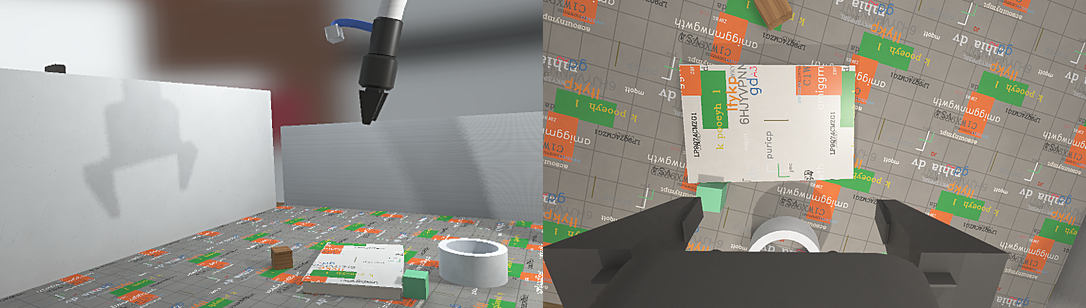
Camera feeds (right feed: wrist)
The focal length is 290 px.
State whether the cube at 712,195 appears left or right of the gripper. Left
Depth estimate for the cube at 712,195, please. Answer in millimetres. 370 millimeters
